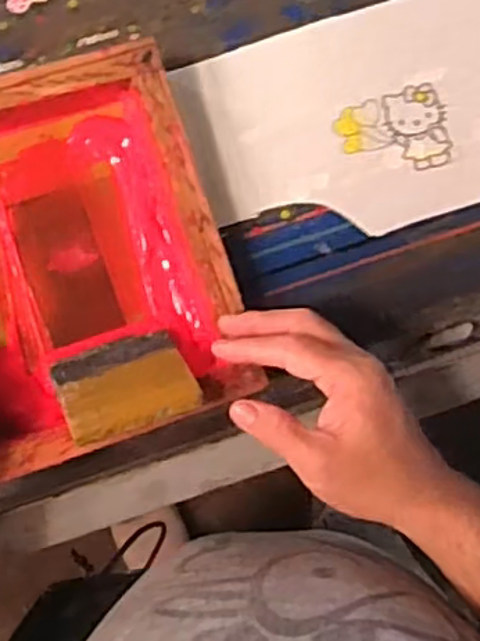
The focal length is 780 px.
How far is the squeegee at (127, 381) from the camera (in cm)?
51.9
